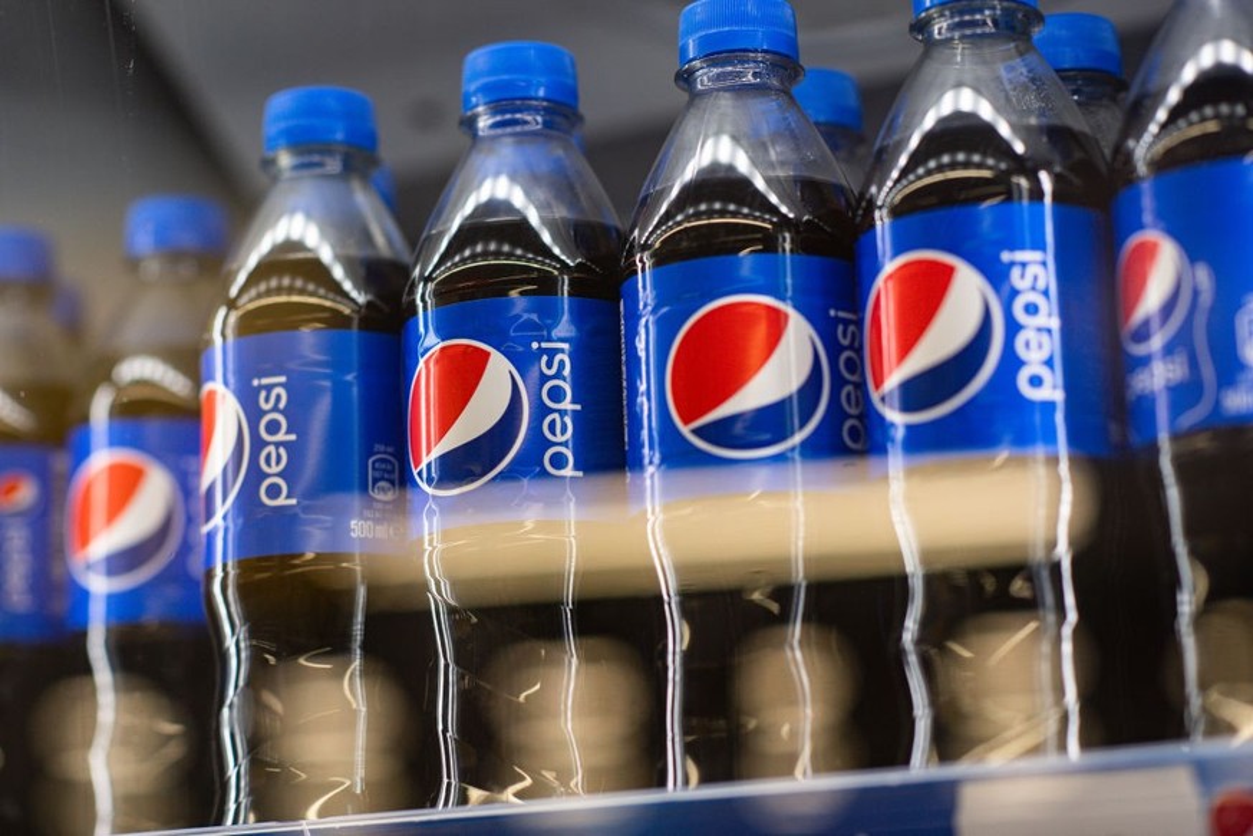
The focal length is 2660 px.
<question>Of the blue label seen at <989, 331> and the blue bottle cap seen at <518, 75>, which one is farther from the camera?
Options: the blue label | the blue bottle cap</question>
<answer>the blue bottle cap</answer>
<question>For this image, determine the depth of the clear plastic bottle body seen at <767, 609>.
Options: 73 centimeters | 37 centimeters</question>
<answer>73 centimeters</answer>
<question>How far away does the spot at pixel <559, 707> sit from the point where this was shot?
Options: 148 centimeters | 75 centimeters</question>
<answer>75 centimeters</answer>
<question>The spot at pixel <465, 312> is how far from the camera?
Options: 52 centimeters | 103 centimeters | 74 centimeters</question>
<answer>74 centimeters</answer>
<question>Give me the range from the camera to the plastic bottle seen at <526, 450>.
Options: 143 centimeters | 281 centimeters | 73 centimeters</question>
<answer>73 centimeters</answer>
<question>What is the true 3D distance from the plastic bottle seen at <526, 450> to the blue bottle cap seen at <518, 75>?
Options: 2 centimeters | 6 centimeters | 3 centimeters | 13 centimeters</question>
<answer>13 centimeters</answer>
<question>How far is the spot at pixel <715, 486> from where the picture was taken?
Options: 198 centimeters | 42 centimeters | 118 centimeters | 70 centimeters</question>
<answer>70 centimeters</answer>
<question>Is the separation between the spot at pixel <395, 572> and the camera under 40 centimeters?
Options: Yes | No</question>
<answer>No</answer>
